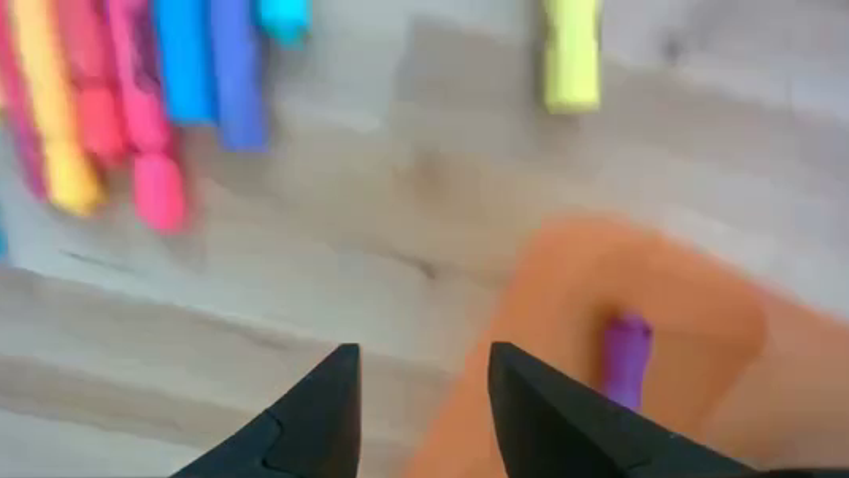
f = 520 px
Query: Horizontally, is the gripper on the left of the fat yellow marker @ (73, 181)? (yes/no)
Result: No.
Query: Toward which side of the frame must the orange bin @ (772, 383) be moved to get to the purple marker @ (630, 334)? Say left or right.
Result: Left.
Query: quick one: in the image, would the fat yellow marker @ (73, 181) go down or up to get to the purple marker @ (630, 334)?
Result: Down.
Query: If someone slid the orange bin @ (772, 383) over to the fat yellow marker @ (73, 181), would it travel up or down in the frame?
Result: Up.
